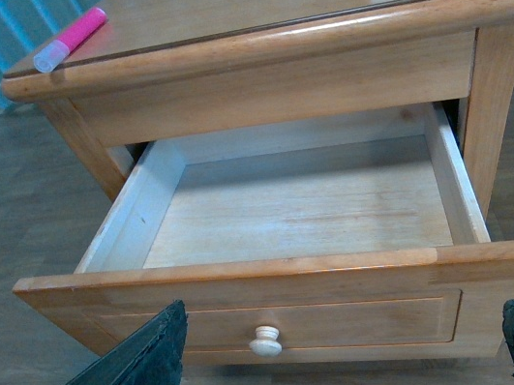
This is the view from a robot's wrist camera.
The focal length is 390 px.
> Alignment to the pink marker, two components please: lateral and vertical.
234mm to the left / 41mm up
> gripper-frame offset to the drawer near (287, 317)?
23mm to the left / 138mm down / 142mm forward
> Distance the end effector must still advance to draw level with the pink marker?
329mm
